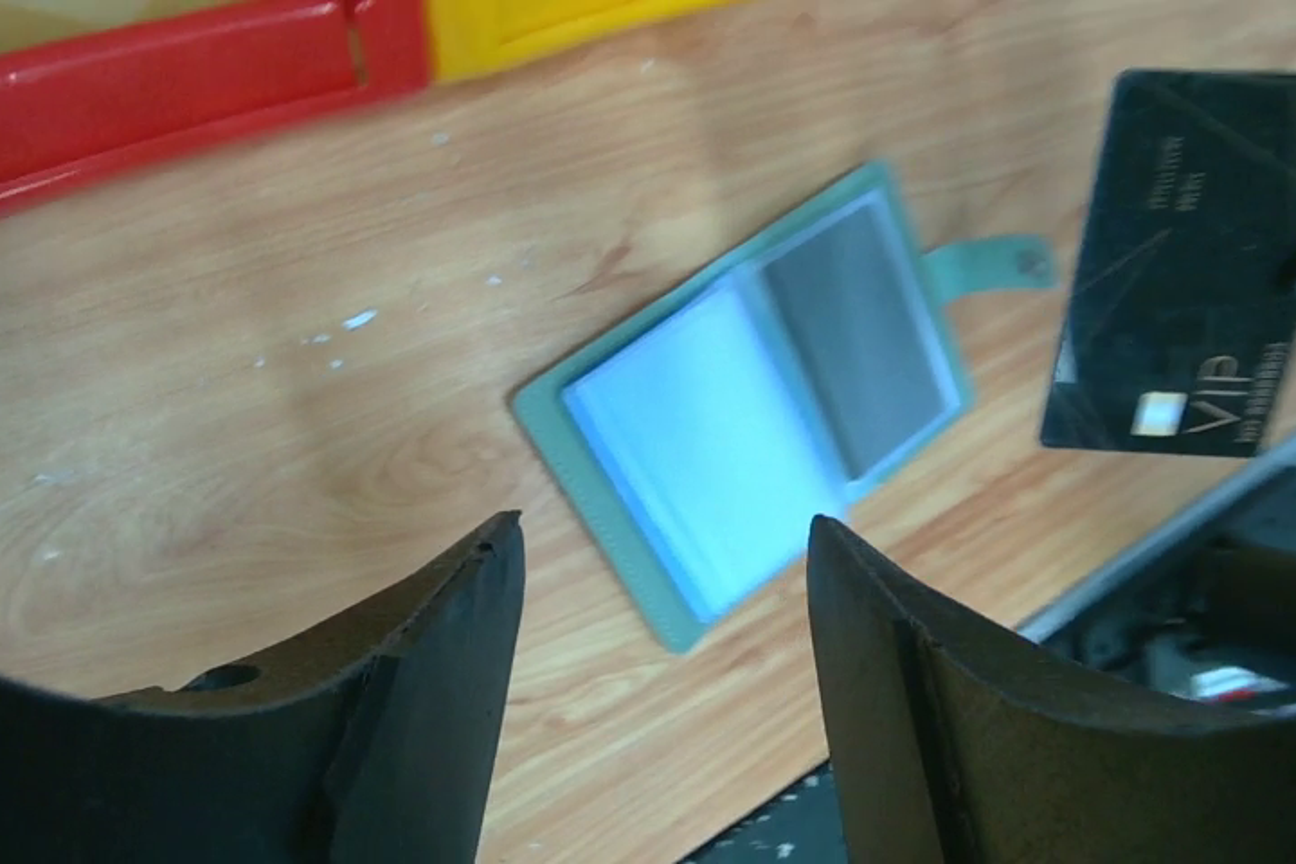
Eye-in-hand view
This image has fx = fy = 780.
- How wide is the black credit card @ [1217, 270] where the fingers would close on it?
Options: 46 mm | 12 mm | 91 mm | 23 mm
- 46 mm
- longest dimension the black credit card @ [1217, 270]
Options: 45 mm | 83 mm
- 83 mm
- How far away from the viewer does the black credit card @ [1217, 270] sit?
Options: 170 mm | 19 mm | 40 mm | 83 mm
- 170 mm
